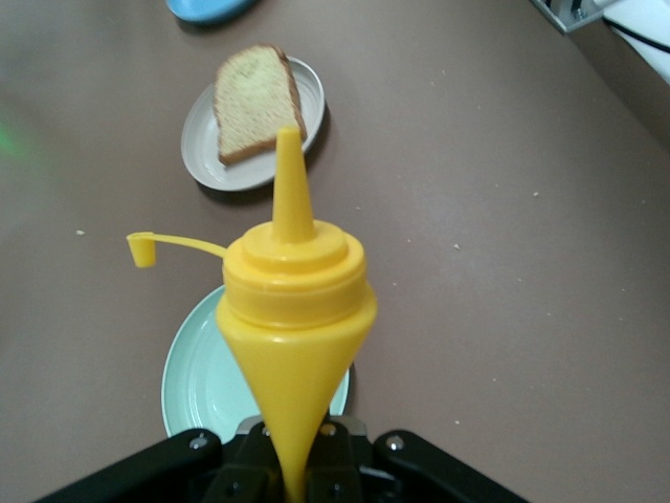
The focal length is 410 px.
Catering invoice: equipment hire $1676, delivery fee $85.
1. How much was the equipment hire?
$1676
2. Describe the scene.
A yellow squeeze bottle with its cap hanging open is at the black gripper in the foreground. Behind it on a brownish-grey table are a mint-green plate and a white plate with a slice of bread. Part of a blue object shows at the top edge, and small crumbs are scattered about.
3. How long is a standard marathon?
A standard marathon is about 42.195 kilometres, or roughly 26.2 miles.
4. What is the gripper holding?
It appears to be holding a yellow squeeze bottle with a pointed nozzle.
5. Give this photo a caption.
A yellow squeeze bottle stands out over a table with plates and a slice of bread.
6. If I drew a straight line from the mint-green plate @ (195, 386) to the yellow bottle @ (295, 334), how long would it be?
Looks like 36.5 cm.
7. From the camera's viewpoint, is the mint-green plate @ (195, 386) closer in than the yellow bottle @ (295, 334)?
Nope
